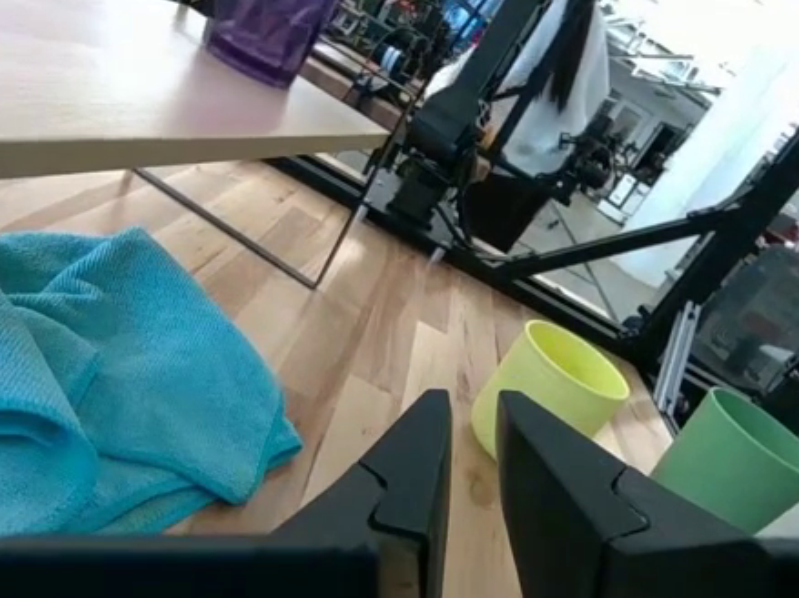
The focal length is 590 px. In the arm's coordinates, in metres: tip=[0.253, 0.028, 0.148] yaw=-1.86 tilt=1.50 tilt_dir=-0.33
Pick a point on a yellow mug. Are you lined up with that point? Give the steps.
Yellow mug: pixel (539, 357)
Spot straight below the gripper: below the image
Offset right in the image ≈ 0.116 m
Offset up in the image ≈ 0.253 m
Image right, in the arm's axes = (cos(yaw), sin(yaw)) = (cos(-1.86), sin(-1.86)) = (-0.285, -0.958)
Image up, in the arm's axes = (-sin(yaw), cos(yaw)) = (0.958, -0.285)
Move = offset right * image right + offset up * image up = 0.116 * (-0.285, -0.958) + 0.253 * (0.958, -0.285) = (0.209, -0.183) m
Target = tip + move = (0.253, 0.028) + (0.209, -0.183) = (0.462, -0.155) m
Distance to move = sqrt(0.209^2 + (-0.183)^2) = 0.278 m
Lined up (within 0.02 m)? 0.278 >= 0.02, so no
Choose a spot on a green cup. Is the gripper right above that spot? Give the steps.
Green cup: pixel (738, 466)
Spot straight below the gripper: below the image
Offset right in the image ≈ 0.243 m
Offset up in the image ≈ 0.200 m
Image right, in the arm's axes = (cos(yaw), sin(yaw)) = (cos(-1.86), sin(-1.86)) = (-0.285, -0.958)
Image up, in the arm's axes = (-sin(yaw), cos(yaw)) = (0.958, -0.285)
Move = offset right * image right + offset up * image up = 0.243 * (-0.285, -0.958) + 0.200 * (0.958, -0.285) = (0.122, -0.290) m
Target = tip + move = (0.253, 0.028) + (0.122, -0.290) = (0.375, -0.262) m
Distance to move = sqrt(0.122^2 + (-0.290)^2) = 0.315 m
Lined up (within 0.02 m)? 0.315 >= 0.02, so no
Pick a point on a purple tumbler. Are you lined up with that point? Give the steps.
Purple tumbler: pixel (272, 19)
Spot straight below the gripper: below the image
Offset right in the image ≈ -0.129 m
Offset up in the image ≈ 0.309 m
Image right, in the arm's axes = (cos(yaw), sin(yaw)) = (cos(-1.86), sin(-1.86)) = (-0.285, -0.958)
Image up, in the arm's axes = (-sin(yaw), cos(yaw)) = (0.958, -0.285)
Move = offset right * image right + offset up * image up = -0.129 * (-0.285, -0.958) + 0.309 * (0.958, -0.285) = (0.333, 0.036) m
Target = tip + move = (0.253, 0.028) + (0.333, 0.036) = (0.586, 0.064) m
Distance to move = sqrt(0.333^2 + 0.036^2) = 0.335 m
Lined up (within 0.02 m)? 0.335 >= 0.02, so no
